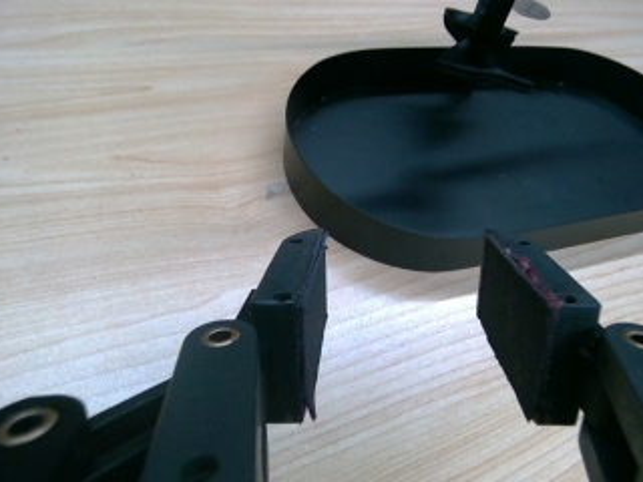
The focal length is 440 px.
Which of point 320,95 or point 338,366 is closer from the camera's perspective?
point 338,366

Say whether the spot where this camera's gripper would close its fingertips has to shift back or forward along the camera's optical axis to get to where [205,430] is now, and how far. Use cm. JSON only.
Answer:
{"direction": "back", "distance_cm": 6.0}

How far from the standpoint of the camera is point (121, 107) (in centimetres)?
26.2

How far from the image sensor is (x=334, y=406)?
0.575 feet

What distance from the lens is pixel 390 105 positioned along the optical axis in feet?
0.962

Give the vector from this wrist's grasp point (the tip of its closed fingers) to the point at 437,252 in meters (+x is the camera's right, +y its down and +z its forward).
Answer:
(0.035, -0.002, 0.092)

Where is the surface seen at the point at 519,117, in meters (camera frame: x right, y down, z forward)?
(0.145, -0.090, 0.306)

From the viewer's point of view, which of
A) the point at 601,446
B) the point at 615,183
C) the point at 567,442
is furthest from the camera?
the point at 615,183

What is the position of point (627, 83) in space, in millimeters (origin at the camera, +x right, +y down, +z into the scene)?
(240, -124, 319)

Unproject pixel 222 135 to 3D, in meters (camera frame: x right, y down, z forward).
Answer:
(-0.057, -0.061, 0.259)

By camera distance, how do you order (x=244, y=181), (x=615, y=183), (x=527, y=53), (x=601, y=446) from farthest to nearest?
(x=527, y=53)
(x=615, y=183)
(x=244, y=181)
(x=601, y=446)

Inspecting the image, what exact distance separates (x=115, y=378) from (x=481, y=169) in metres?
0.224

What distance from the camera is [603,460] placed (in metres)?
0.059

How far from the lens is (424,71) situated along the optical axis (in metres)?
0.300

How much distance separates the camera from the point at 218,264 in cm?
20.8

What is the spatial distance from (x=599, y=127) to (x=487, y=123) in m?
0.098

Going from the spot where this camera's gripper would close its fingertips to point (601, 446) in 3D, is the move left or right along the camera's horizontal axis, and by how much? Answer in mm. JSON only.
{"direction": "right", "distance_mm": 22}

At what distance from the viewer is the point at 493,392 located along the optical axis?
0.607 feet

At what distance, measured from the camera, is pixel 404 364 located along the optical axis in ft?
0.619

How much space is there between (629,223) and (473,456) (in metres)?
0.168

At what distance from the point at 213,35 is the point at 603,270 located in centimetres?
30.0

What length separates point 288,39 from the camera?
0.329 metres

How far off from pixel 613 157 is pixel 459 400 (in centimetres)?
22.7

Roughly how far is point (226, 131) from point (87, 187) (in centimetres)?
7.9

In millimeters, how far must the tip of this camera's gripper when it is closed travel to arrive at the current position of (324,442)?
91

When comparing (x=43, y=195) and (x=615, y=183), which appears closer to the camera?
(x=43, y=195)

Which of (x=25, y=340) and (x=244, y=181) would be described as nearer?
(x=25, y=340)
